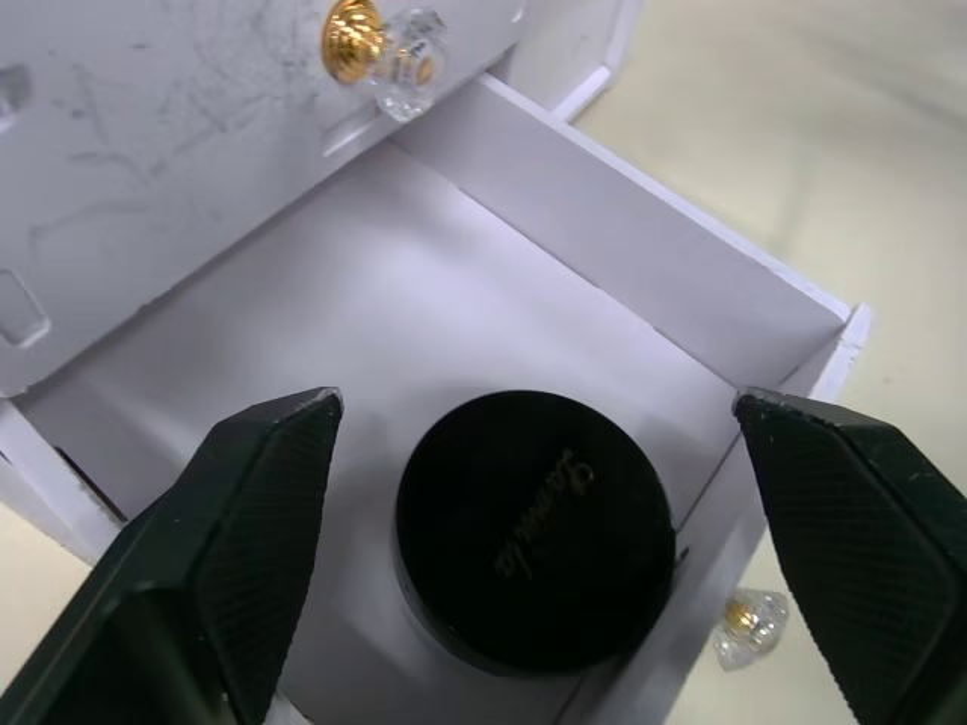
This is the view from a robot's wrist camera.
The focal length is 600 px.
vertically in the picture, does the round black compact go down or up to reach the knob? Up.
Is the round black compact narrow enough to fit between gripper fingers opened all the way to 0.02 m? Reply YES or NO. NO.
